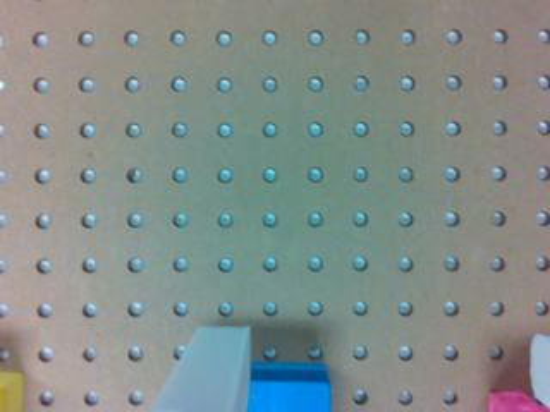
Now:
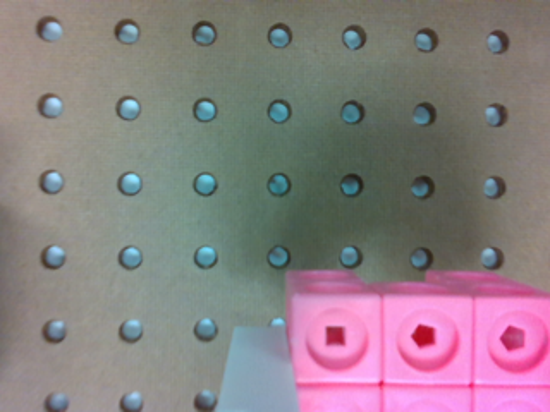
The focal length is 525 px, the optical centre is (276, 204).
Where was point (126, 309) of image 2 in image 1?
out of view
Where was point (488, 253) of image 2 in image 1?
out of view
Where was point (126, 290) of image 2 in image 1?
out of view
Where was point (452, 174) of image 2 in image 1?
out of view
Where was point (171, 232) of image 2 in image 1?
[431, 383]
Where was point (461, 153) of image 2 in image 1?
out of view
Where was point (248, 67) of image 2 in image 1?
[479, 284]
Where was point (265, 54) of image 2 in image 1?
[489, 276]
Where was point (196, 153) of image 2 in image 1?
[447, 336]
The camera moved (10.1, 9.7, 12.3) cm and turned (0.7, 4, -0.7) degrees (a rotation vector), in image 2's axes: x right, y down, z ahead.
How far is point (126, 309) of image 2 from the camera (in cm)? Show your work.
Same point in image 1: out of view, so can't triangulate
Depth by eye ≈ 18.1 cm
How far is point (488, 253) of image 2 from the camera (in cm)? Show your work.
Same point in image 1: out of view, so can't triangulate
Depth by eye ≈ 19.1 cm
